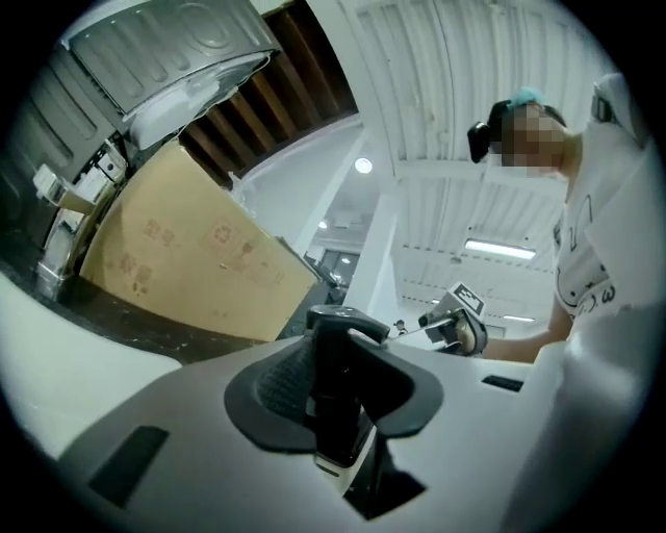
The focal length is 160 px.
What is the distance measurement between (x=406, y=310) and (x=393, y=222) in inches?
168.35

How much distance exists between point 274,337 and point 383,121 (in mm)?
1818

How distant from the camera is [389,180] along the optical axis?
5.627ft

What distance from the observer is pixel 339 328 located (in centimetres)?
9.3

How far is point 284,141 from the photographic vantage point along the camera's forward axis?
4.635 ft

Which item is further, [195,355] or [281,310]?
[281,310]

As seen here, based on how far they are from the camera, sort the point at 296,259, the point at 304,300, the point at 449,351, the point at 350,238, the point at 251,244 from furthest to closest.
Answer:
the point at 350,238 → the point at 304,300 → the point at 296,259 → the point at 251,244 → the point at 449,351

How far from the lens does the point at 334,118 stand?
1.254 meters

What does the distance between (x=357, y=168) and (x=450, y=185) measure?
1.308m

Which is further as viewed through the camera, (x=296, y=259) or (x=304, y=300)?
(x=304, y=300)

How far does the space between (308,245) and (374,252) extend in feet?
2.949

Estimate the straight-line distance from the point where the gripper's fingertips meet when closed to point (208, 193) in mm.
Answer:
311

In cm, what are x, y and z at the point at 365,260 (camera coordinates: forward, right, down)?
(153.7, 35.3, 0.1)

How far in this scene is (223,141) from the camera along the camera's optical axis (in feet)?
3.985

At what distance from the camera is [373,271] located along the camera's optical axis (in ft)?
4.769

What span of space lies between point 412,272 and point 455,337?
4.286 meters

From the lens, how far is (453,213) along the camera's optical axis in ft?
6.461

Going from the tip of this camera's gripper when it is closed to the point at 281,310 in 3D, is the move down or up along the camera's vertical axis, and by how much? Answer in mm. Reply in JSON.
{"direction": "down", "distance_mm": 101}

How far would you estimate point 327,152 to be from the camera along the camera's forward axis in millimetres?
1217

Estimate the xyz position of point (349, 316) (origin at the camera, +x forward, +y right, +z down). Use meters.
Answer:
(0.094, 0.012, 0.035)

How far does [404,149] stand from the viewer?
4.969 ft

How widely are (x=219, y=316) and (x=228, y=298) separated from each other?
50 mm

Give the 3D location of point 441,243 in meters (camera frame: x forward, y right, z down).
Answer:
(2.598, 2.110, -0.332)

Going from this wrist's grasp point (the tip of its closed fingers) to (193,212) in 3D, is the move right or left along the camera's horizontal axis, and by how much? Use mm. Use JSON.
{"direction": "left", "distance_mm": 248}

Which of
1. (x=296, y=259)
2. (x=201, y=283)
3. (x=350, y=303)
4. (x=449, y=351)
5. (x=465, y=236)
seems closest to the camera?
(x=449, y=351)

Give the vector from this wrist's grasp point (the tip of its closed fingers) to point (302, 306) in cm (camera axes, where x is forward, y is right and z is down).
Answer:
(91.0, -19.6, 25.6)

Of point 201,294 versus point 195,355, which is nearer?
point 195,355
